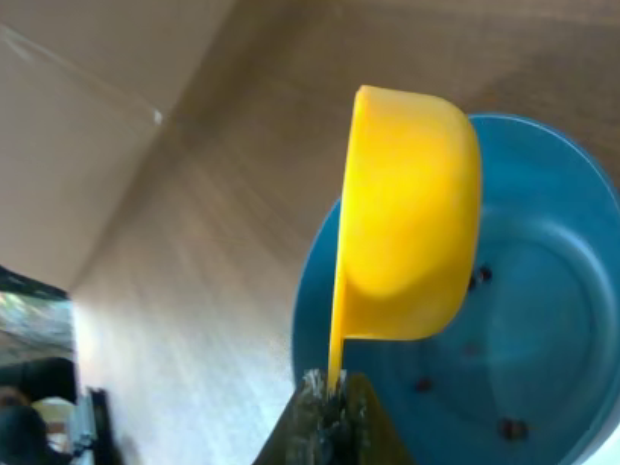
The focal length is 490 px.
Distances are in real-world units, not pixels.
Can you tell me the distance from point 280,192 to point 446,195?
0.43m

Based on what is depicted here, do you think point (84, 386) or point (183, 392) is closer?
point (183, 392)

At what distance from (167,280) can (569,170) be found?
554 mm

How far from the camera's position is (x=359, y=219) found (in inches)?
3.89

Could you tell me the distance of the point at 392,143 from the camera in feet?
0.34

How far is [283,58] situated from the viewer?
25.46 inches

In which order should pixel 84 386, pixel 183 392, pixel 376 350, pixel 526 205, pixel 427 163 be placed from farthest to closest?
pixel 84 386 → pixel 183 392 → pixel 376 350 → pixel 526 205 → pixel 427 163

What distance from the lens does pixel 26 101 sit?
0.83 meters

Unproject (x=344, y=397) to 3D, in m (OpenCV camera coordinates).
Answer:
(0.006, 0.028, 0.083)

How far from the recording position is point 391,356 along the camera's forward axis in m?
0.28

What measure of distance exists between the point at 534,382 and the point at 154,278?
567 mm

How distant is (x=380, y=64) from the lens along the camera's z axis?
1.555 feet

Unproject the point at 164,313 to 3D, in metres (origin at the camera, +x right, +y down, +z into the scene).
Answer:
(-0.178, 0.100, 0.628)

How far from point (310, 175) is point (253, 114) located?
20.0 centimetres

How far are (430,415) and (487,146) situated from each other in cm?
13.7

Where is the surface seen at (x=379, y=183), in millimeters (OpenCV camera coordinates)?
(14, -10, 99)

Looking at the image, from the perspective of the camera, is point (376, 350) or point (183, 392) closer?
point (376, 350)

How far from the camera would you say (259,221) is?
0.54 m

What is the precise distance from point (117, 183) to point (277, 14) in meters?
0.45

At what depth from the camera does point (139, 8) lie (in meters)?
0.84

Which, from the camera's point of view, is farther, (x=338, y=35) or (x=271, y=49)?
(x=271, y=49)

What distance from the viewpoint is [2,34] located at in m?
0.78

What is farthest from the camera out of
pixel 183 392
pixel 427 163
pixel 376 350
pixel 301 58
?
pixel 301 58
